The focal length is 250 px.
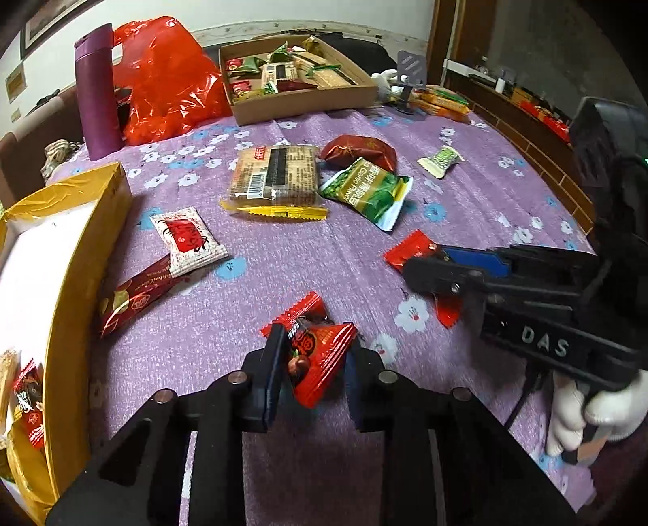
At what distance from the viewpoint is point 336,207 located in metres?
0.19

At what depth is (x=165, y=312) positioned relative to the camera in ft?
0.43

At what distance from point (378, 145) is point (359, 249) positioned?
0.367 ft

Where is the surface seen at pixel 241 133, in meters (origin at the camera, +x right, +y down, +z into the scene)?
(-0.085, -0.159, 0.262)

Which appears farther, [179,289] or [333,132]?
[333,132]

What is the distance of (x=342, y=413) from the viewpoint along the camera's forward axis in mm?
105

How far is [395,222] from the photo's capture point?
186 millimetres

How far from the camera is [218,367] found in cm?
11.5

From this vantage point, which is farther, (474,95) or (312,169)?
(474,95)

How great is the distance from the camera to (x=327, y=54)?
350 millimetres

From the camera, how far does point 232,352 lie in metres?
0.12

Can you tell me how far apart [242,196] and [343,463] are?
0.17 metres

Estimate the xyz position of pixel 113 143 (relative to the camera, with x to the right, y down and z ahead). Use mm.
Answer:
(-296, -182, 249)

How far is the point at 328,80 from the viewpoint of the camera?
0.974 ft

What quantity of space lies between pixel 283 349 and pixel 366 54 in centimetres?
159.8

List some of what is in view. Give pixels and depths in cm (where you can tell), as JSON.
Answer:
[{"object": "yellow box", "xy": [77, 274]}, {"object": "red plastic bag", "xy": [166, 88], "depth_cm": 23.5}, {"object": "purple flask", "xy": [97, 88]}, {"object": "brown biscuit pack", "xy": [275, 173], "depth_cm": 18.4}, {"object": "white-and-red sachet", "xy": [186, 240], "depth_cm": 14.6}, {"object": "long dark red bar", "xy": [137, 295], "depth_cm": 12.2}]

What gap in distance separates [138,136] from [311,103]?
0.24 meters
